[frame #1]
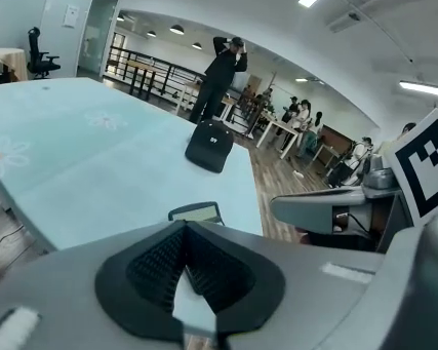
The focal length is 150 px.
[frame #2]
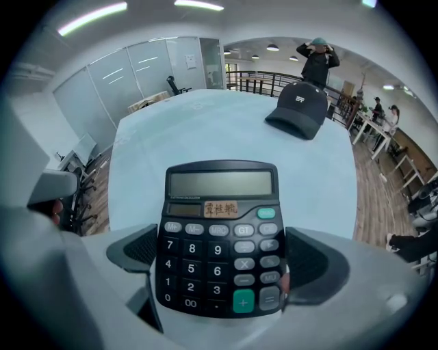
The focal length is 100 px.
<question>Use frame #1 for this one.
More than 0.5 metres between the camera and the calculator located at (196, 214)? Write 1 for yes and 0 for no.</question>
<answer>0</answer>
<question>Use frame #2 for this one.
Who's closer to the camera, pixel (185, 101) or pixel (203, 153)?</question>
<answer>pixel (203, 153)</answer>
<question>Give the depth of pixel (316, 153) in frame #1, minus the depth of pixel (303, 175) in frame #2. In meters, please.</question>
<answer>5.39 metres</answer>
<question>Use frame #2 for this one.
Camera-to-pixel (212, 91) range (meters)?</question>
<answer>around 0.67 metres</answer>
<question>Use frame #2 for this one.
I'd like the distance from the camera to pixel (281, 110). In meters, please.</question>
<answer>around 0.23 metres</answer>
